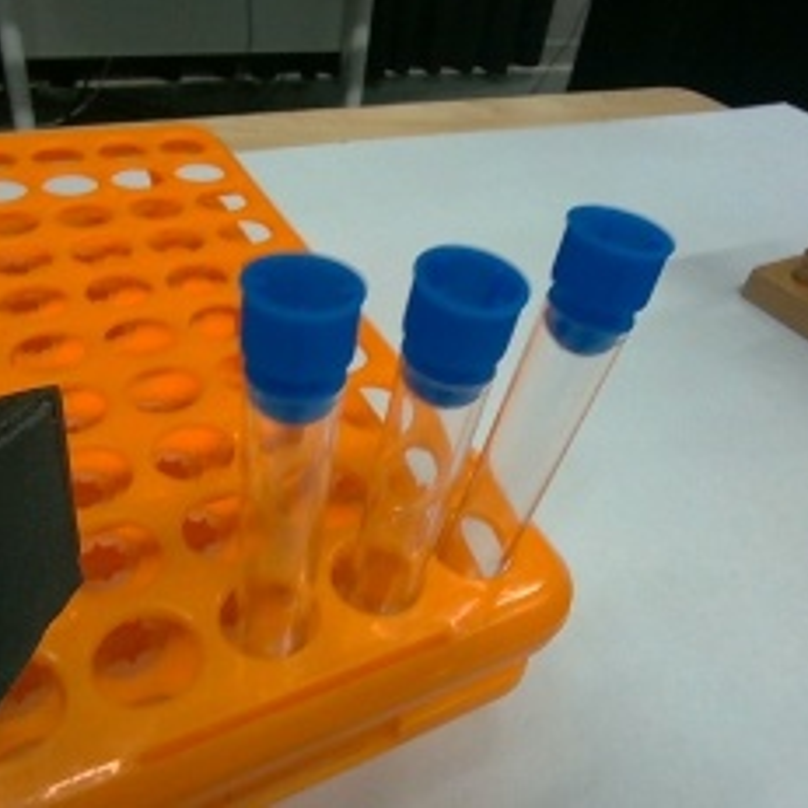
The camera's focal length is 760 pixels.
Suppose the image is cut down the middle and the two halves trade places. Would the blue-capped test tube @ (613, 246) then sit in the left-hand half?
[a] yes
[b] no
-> [a] yes
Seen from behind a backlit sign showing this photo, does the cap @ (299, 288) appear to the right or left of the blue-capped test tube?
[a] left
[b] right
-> [b] right
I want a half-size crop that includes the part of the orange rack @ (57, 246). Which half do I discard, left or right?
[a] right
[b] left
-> [a] right
